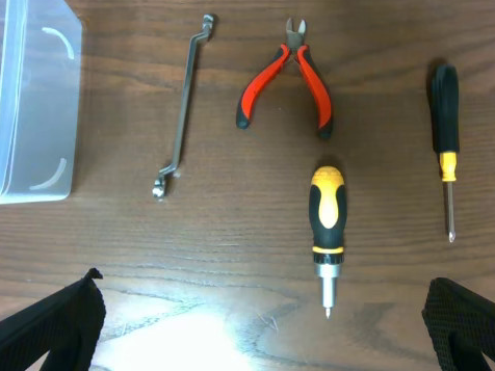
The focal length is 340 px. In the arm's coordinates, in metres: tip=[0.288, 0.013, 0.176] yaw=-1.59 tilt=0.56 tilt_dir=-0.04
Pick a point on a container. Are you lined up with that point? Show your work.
Container: at (6, 38)
Spot straight below the gripper: (259, 254)
Offset right in the image ≈ -0.149 m
Offset up in the image ≈ 0.131 m
Image right, in the arm's axes = (cos(yaw), sin(yaw)) = (cos(-1.59), sin(-1.59)) = (-0.019, -1.000)
Image up, in the arm's axes = (-sin(yaw), cos(yaw)) = (1.000, -0.019)
Move = offset right · image right + offset up · image up = -0.149 · (-0.019, -1.000) + 0.131 · (1.000, -0.019) = (0.134, 0.147) m
New position = tip + move = (0.288, 0.013) + (0.134, 0.147) = (0.422, 0.160) m
Length of the move = √(0.134² + 0.147²) = 0.199 m
Lined up (within 0.02 m)? 0.199 ≥ 0.02, so no
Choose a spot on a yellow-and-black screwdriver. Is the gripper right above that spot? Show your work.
Yellow-and-black screwdriver: at (328, 206)
Spot straight below the gripper: (259, 254)
Offset right in the image ≈ 0.051 m
Offset up in the image ≈ 0.039 m
Image right, in the arm's axes = (cos(yaw), sin(yaw)) = (cos(-1.59), sin(-1.59)) = (-0.019, -1.000)
Image up, in the arm's axes = (-sin(yaw), cos(yaw)) = (1.000, -0.019)
Move = offset right · image right + offset up · image up = 0.051 · (-0.019, -1.000) + 0.039 · (1.000, -0.019) = (0.038, -0.052) m
New position = tip + move = (0.288, 0.013) + (0.038, -0.052) = (0.326, -0.039) m
Length of the move = √(0.038² + (-0.052)²) = 0.064 m
Lined up (within 0.02 m)? 0.064 ≥ 0.02, so no
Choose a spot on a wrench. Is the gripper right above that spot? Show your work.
Wrench: at (200, 37)
Spot straight below the gripper: (259, 254)
Offset right in the image ≈ -0.054 m
Offset up in the image ≈ 0.188 m
Image right, in the arm's axes = (cos(yaw), sin(yaw)) = (cos(-1.59), sin(-1.59)) = (-0.019, -1.000)
Image up, in the arm's axes = (-sin(yaw), cos(yaw)) = (1.000, -0.019)
Move = offset right · image right + offset up · image up = -0.054 · (-0.019, -1.000) + 0.188 · (1.000, -0.019) = (0.189, 0.050) m
New position = tip + move = (0.288, 0.013) + (0.189, 0.050) = (0.477, 0.063) m
Length of the move = √(0.189² + 0.050²) = 0.196 m
Lined up (within 0.02 m)? 0.196 ≥ 0.02, so no
